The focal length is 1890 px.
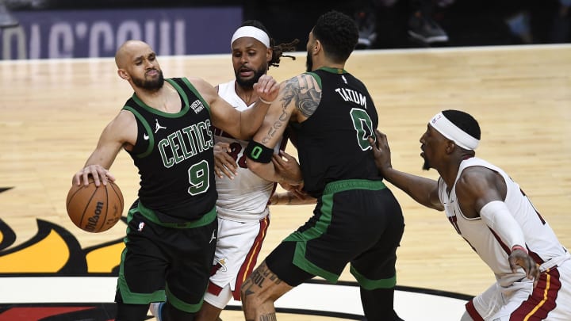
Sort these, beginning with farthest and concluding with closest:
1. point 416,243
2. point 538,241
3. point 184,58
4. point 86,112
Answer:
point 184,58
point 86,112
point 416,243
point 538,241

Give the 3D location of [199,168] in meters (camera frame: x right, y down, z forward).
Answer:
(-0.48, 0.04, 10.50)

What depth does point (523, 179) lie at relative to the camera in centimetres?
1811

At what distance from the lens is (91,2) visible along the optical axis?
29.0 m

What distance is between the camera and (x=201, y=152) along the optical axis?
10477 mm

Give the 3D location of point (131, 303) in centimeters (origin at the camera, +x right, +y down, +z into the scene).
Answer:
(-85, 79, 1038)

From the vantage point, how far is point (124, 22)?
28.3 m

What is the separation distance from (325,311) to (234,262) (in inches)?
78.6

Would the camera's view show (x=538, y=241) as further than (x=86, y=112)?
No

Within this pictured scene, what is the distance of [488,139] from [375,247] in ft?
32.4

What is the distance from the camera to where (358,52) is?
27.3 m

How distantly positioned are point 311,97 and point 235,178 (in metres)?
0.98

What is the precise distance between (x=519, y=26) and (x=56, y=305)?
17330mm

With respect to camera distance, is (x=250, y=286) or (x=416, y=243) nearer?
(x=250, y=286)

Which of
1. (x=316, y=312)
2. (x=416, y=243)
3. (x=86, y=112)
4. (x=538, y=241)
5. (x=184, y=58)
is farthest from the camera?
(x=184, y=58)

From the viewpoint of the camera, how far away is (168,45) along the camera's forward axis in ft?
90.7

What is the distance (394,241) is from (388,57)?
53.6 ft

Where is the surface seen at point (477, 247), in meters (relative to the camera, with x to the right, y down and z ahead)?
(1.03, 0.47, 10.20)

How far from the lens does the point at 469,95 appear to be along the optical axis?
23.4 metres

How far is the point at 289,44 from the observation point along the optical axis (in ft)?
39.0

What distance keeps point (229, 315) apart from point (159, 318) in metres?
1.75

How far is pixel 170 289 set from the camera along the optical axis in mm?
10797

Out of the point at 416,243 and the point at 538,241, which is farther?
the point at 416,243
